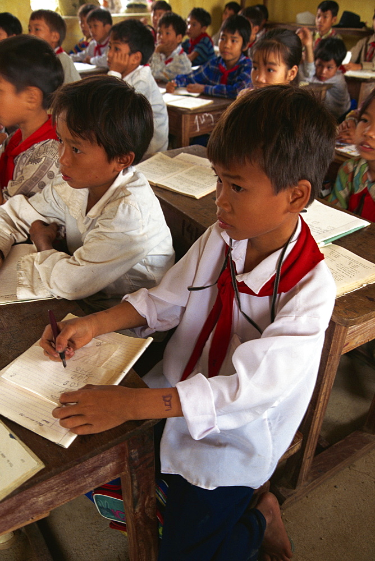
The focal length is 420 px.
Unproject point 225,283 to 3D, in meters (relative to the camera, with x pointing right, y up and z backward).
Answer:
(0.08, -0.01, -0.93)

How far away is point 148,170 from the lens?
1801mm

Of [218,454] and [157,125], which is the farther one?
[157,125]

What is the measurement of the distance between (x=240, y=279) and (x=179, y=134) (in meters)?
2.26

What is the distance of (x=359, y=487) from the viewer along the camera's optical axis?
4.70ft

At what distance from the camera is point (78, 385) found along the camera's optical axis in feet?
2.53

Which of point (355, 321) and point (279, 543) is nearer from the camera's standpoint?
point (355, 321)

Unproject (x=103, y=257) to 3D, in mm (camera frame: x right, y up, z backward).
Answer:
(-221, 61, -1114)

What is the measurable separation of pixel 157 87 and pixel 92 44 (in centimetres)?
322

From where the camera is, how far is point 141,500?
0.85 metres

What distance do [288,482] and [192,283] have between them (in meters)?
0.80

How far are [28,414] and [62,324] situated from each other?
0.23 m

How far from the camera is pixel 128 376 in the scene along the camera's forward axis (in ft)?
2.61

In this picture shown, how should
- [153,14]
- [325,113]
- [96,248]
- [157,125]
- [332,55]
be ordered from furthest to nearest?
[153,14]
[332,55]
[157,125]
[96,248]
[325,113]

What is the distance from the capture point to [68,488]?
2.28 feet

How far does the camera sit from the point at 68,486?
694mm

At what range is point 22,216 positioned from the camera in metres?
1.42

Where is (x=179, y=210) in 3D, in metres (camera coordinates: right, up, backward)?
(-0.03, 0.24, -1.45)

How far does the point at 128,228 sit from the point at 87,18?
16.4 feet

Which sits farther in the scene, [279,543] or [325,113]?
[279,543]

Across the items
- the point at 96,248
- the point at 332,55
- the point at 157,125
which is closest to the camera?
the point at 96,248

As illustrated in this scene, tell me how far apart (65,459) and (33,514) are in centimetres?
12

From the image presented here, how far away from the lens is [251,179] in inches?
30.7
